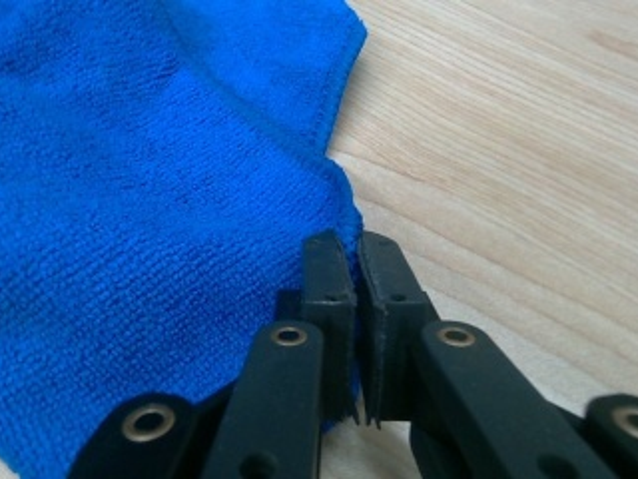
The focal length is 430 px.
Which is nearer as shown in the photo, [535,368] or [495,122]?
[535,368]

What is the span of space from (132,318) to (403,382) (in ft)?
0.183

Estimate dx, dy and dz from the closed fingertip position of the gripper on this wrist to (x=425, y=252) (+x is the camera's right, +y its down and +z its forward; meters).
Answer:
(0.023, -0.003, 0.008)

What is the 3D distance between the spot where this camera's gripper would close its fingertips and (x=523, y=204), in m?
0.057

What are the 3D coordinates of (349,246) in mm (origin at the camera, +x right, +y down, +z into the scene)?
(7, 2, 97)

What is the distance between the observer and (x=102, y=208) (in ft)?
0.321

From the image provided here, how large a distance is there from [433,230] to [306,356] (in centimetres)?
7.1

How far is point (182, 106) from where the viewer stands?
0.426ft

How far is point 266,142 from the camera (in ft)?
0.389

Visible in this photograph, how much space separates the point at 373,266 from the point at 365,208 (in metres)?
0.043

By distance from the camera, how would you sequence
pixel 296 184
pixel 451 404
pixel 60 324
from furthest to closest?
pixel 296 184
pixel 60 324
pixel 451 404

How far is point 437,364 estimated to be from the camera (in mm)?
63

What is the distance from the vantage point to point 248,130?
12.2 cm

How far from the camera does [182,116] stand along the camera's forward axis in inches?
5.03

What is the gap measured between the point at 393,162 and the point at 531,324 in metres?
0.060

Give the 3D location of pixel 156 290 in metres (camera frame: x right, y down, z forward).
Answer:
(-0.034, 0.011, 0.090)

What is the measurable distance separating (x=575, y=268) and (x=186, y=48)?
0.138 metres

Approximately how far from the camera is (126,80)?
0.133m

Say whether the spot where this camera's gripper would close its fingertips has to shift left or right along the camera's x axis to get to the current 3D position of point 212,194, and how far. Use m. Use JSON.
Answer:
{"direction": "left", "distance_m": 0.033}

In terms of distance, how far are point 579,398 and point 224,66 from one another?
0.459 feet

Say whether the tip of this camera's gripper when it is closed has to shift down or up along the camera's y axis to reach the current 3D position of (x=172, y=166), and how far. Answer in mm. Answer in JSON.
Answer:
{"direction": "up", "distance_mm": 26}

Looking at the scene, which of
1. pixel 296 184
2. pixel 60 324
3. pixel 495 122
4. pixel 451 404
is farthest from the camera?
pixel 495 122

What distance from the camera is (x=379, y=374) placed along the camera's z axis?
75 mm

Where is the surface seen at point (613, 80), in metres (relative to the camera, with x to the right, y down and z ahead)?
(0.100, -0.054, 0.148)

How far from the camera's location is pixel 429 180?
132 millimetres

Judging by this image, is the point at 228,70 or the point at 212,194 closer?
the point at 212,194

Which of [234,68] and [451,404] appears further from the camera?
[234,68]
